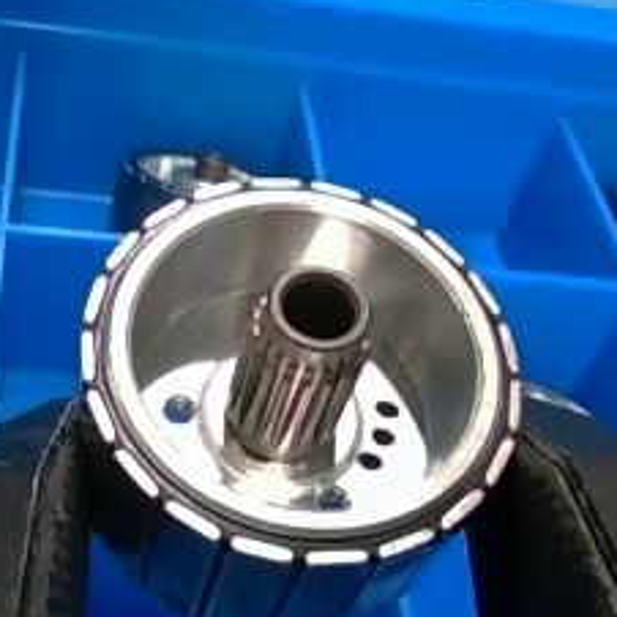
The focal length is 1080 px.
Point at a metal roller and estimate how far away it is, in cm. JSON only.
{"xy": [304, 397], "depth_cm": 8.3}
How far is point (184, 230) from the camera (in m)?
0.096
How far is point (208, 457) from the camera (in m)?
0.090
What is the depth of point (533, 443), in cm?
8.2
